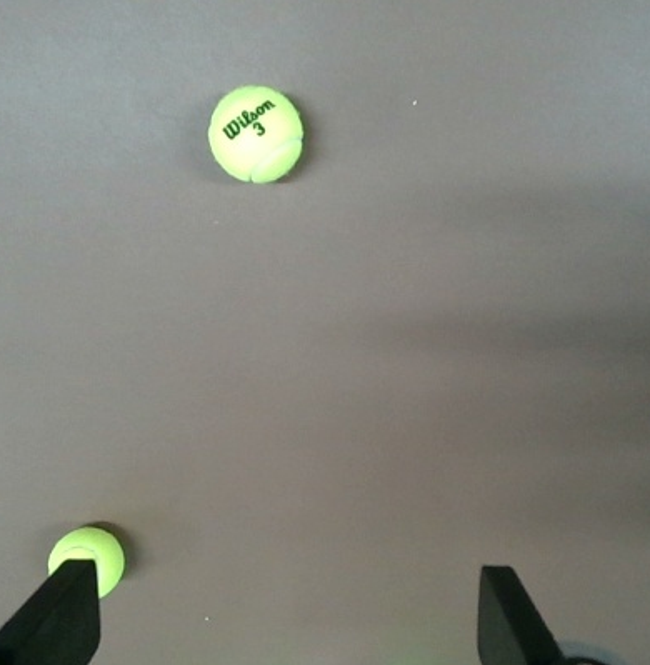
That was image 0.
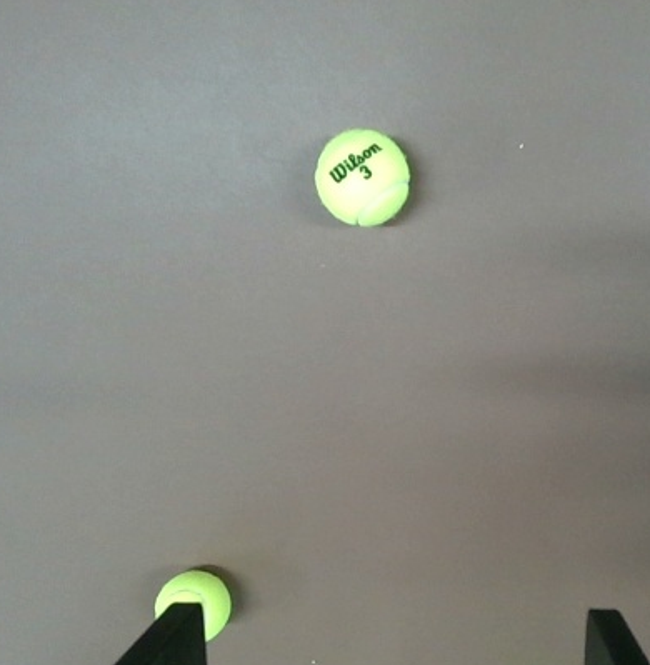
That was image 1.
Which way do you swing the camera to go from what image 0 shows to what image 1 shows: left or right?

Left.

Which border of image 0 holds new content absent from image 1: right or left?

Right.

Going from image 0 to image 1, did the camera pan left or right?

Left.

